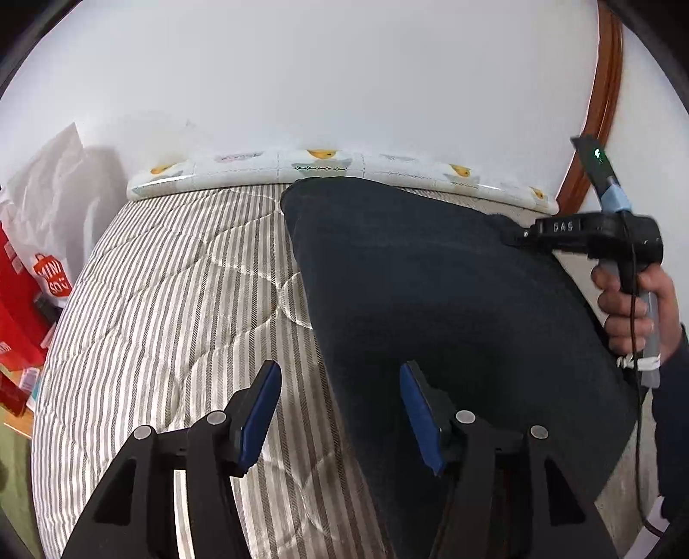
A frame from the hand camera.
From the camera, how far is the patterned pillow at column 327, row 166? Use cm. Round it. It's about 34 centimeters away.
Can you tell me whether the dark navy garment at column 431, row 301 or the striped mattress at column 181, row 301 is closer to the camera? I'd say the dark navy garment.
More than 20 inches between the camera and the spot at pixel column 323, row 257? No
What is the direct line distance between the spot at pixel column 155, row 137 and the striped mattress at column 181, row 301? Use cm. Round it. It's about 30 centimeters.
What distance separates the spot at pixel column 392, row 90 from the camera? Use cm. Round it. The depth is 30 centimeters.
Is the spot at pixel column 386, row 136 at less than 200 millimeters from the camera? No
